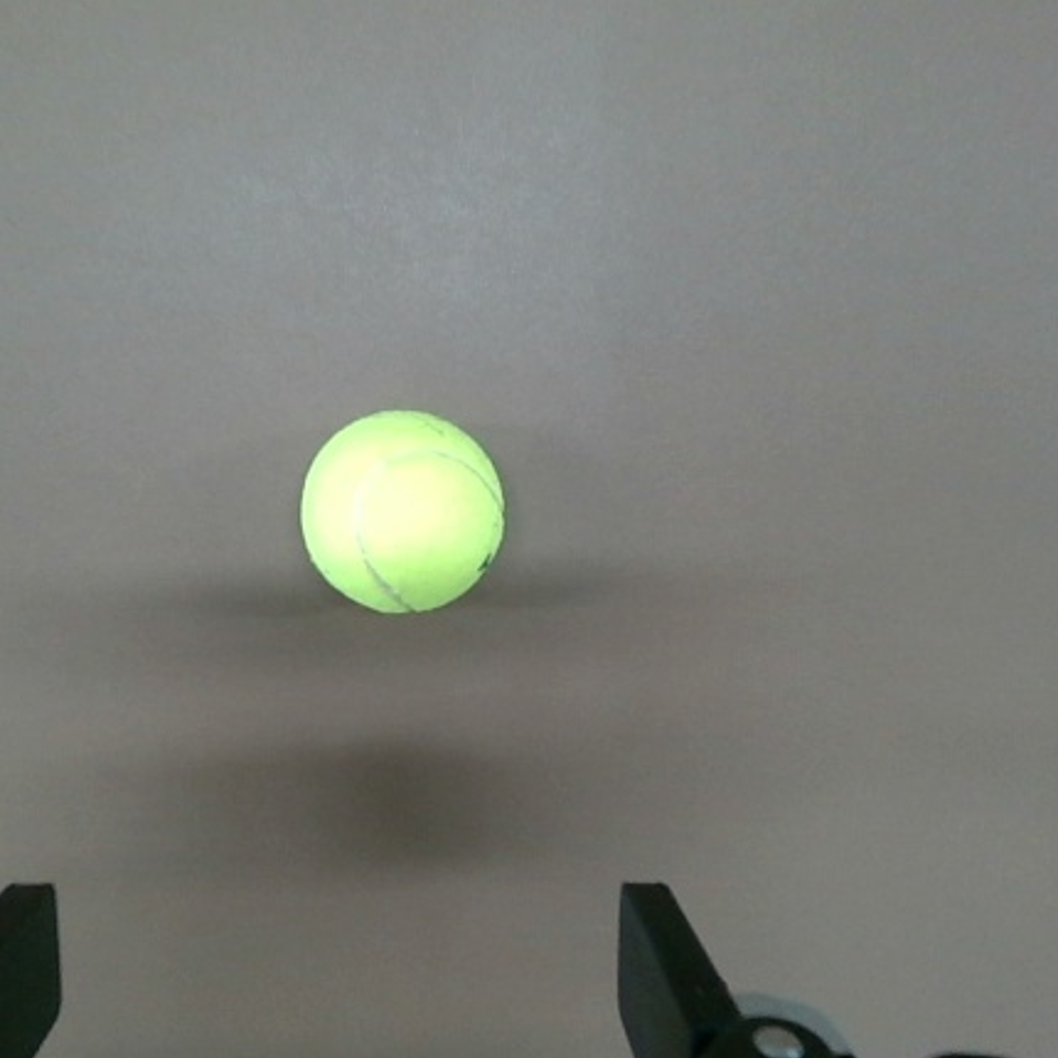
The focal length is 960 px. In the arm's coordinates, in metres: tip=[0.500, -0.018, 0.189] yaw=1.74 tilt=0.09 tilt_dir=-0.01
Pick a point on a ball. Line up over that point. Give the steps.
Ball: at (402, 498)
Spot straight below the gripper: (382, 615)
Gap right in the image ≈ 0.010 m
Gap up in the image ≈ 0.050 m
Image right, in the arm's axes = (cos(yaw), sin(yaw)) = (cos(1.74), sin(1.74)) = (-0.168, 0.986)
Image up, in the arm's axes = (-sin(yaw), cos(yaw)) = (-0.986, -0.168)
Move = gap right · image right + gap up · image up = 0.010 · (-0.168, 0.986) + 0.050 · (-0.986, -0.168) = (-0.051, 0.001) m
New position = tip + move = (0.500, -0.018) + (-0.051, 0.001) = (0.449, -0.017) m
Length of the move = √((-0.051)² + 0.001²) = 0.051 m
Lined up before moving (within 0.02 m)? 0.051 ≥ 0.02, so no
